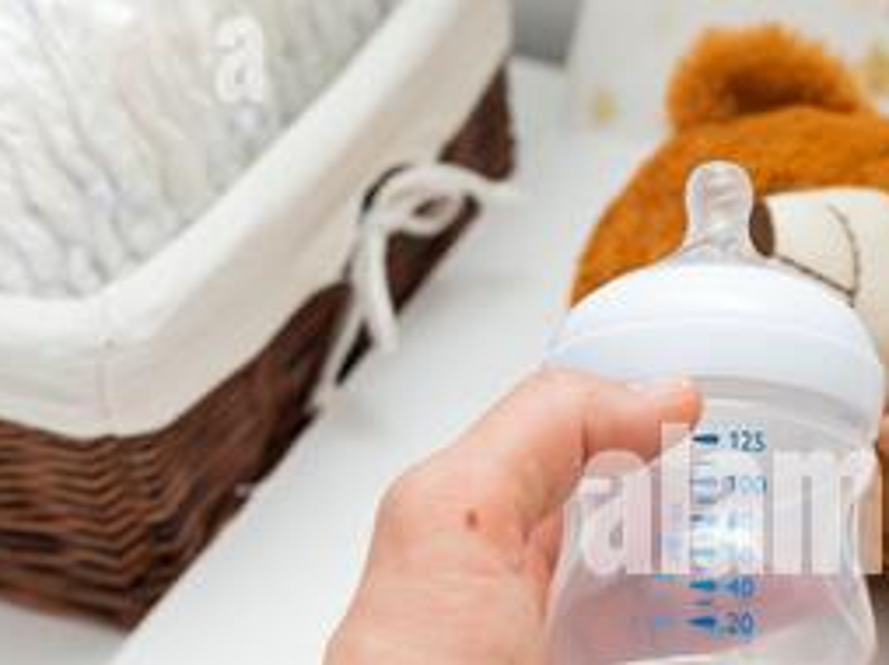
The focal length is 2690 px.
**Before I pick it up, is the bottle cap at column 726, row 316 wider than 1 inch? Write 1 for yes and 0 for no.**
1

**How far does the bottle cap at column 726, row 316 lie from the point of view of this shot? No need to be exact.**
23 inches

